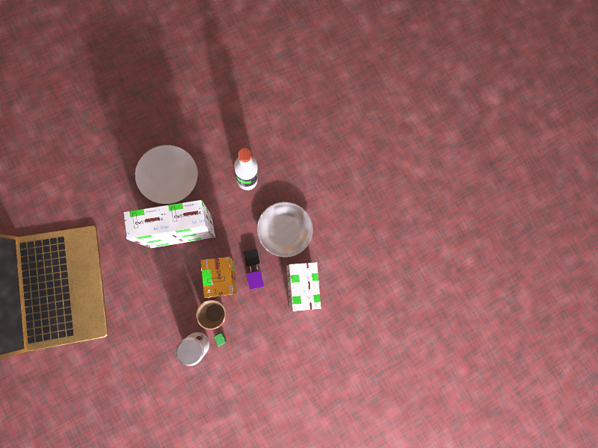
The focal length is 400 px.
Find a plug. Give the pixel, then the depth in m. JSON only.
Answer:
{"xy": [252, 258], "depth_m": 1.099}

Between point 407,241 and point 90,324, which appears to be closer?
point 90,324

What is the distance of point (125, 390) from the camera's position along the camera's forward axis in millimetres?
1036

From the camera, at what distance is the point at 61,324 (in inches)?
40.63

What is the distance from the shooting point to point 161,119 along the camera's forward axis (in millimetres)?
1157

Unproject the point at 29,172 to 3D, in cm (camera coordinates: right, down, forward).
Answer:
(-74.4, -14.1, 109.5)

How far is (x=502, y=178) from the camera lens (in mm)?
1241

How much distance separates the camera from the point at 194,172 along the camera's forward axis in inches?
44.28

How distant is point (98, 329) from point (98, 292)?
97 millimetres

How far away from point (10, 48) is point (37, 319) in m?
0.78

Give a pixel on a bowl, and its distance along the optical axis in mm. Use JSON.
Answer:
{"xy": [285, 229], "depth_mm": 1140}

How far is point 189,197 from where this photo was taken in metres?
1.13

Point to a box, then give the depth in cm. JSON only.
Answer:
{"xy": [218, 277], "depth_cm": 94.0}

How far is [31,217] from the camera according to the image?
1077 millimetres

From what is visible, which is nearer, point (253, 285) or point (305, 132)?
point (253, 285)

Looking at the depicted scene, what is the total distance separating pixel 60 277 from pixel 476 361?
1.17 metres

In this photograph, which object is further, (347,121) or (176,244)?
(347,121)

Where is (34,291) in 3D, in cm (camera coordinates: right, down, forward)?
(-69.1, 17.7, 103.7)

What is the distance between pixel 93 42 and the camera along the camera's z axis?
1171 millimetres

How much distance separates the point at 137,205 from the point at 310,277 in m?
0.52

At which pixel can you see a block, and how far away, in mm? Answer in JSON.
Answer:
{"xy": [255, 280], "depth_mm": 1073}
